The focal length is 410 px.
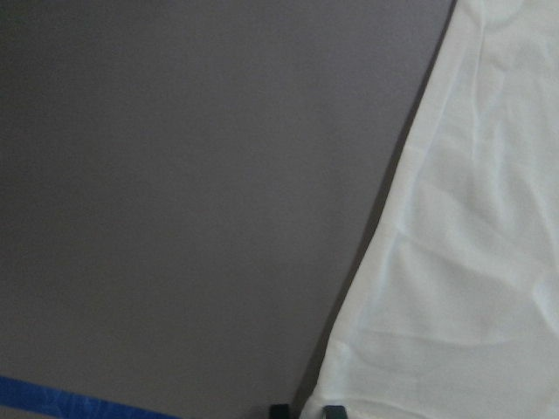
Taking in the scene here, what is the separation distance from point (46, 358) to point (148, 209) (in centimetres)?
6.4

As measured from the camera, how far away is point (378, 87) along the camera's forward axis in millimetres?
157

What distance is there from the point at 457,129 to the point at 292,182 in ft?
0.229

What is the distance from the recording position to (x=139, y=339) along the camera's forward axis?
0.148 meters

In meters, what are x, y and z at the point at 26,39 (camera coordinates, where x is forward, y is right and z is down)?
(0.138, -0.087, -0.059)

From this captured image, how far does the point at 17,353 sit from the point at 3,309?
0.016 m

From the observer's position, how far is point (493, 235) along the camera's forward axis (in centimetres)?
16.5

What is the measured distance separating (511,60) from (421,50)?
0.124 feet

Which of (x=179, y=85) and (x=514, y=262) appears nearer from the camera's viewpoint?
(x=179, y=85)

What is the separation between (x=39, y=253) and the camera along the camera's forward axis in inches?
5.57

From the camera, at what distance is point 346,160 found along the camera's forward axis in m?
0.157

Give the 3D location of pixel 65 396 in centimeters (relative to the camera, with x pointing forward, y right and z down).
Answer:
(14.5, -7.7, 6.6)

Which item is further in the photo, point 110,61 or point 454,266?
point 454,266

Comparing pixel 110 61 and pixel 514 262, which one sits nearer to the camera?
pixel 110 61

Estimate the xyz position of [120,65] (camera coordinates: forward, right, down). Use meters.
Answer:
(0.143, -0.056, -0.052)

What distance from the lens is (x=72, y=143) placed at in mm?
142

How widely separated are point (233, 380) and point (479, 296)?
10.4 cm

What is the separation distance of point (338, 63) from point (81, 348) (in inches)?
5.55

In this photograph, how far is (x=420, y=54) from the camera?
159 mm

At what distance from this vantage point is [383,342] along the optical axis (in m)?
0.161

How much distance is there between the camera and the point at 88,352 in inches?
5.71
